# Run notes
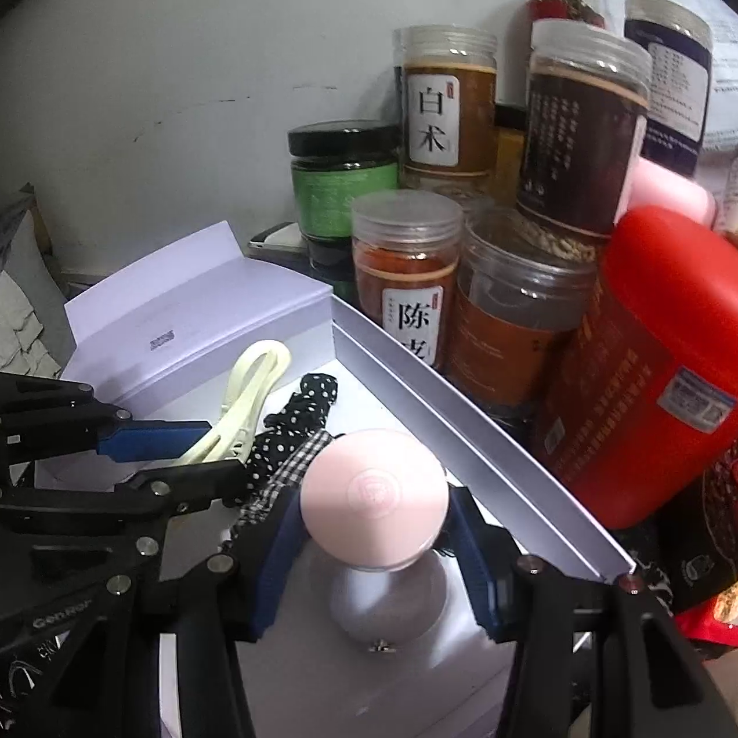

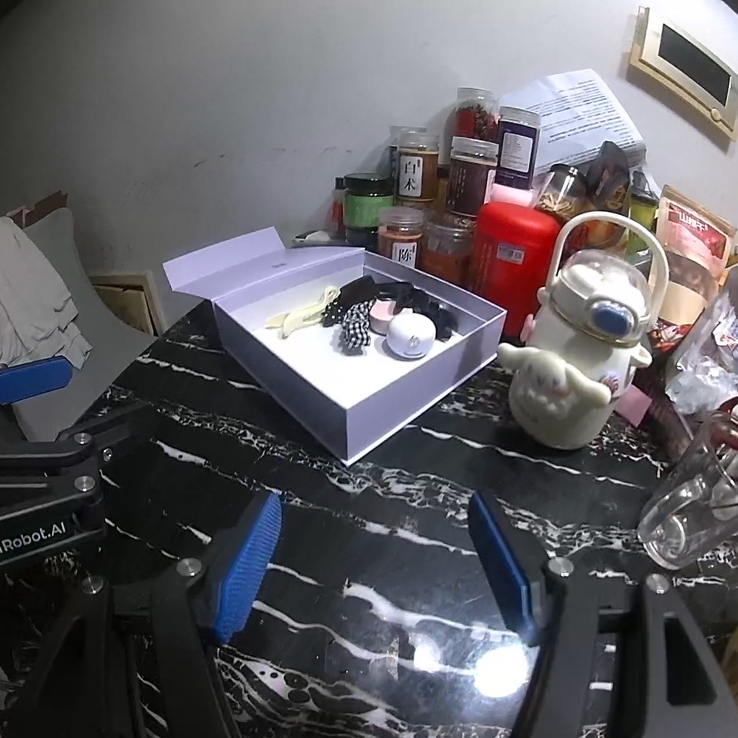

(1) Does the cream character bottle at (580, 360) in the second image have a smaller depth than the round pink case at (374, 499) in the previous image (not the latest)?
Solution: No
